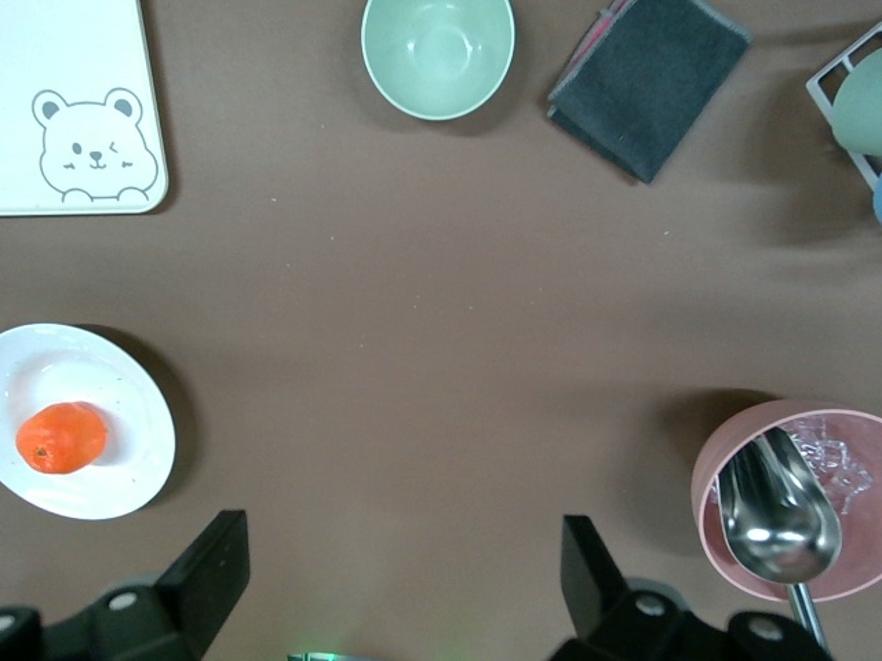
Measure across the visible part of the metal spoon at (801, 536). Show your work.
True span ~ 9.3 cm
Endpoints: (748, 570), (837, 515)
Apparent span = sqrt((837 - 748)**2 + (570 - 515)**2) = 105 px
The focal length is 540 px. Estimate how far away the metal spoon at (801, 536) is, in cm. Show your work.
Distance = focal length * true span / apparent span = 540 * 9.3 / 105 = 47.8 cm
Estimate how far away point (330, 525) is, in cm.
61.0
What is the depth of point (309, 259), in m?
0.525
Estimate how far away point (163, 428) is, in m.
0.561
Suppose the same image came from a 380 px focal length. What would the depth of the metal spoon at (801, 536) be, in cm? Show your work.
Distance = focal length * true span / apparent span = 380 * 9.3 / 105 = 33.7 cm
